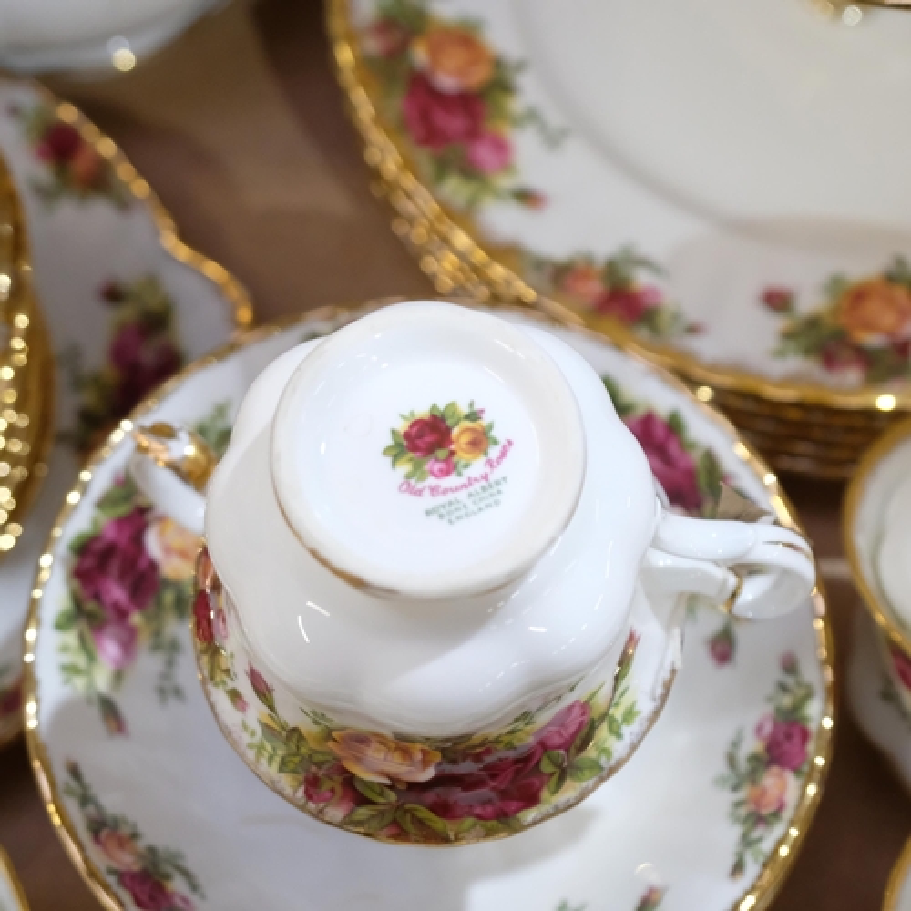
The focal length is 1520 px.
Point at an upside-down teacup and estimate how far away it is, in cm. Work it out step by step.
Location: (443, 576)
Endpoints: (143, 489), (788, 609)
Apparent size = √((788 − 143)² + (609 − 489)²) = 656 px
True size ≈ 13.9 cm
Depth = focal length × true size / apparent size = 1520 × 13.9 / 656 = 32.2 cm
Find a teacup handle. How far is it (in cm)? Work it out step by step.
Location: (731, 563)
Endpoints: (649, 549), (815, 580)
Apparent size = √((815 − 649)² + (580 − 549)²) = 169 px
True size ≈ 3.8 cm
Depth = focal length × true size / apparent size = 1520 × 3.8 / 169 = 34.2 cm
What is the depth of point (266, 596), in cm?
32.0
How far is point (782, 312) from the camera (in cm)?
47.6
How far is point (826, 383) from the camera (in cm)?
46.5
